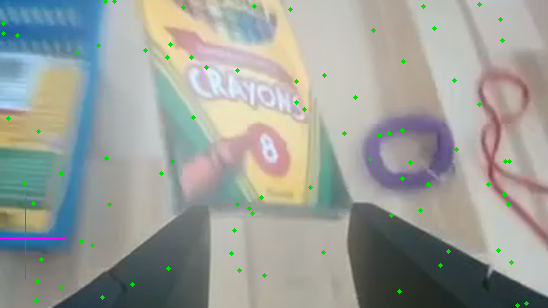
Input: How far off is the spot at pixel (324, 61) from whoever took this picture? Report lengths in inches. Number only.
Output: 13.9
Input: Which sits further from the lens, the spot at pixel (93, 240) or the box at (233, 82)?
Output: spot at pixel (93, 240)
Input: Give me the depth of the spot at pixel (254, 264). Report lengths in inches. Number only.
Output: 11.1
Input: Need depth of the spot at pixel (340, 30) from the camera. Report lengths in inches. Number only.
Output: 14.4
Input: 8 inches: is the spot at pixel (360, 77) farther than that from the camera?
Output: yes
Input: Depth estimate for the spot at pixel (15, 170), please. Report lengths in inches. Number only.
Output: 10.6
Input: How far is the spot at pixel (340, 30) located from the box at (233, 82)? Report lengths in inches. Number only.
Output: 8.4
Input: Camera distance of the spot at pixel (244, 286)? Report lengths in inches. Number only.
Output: 10.9
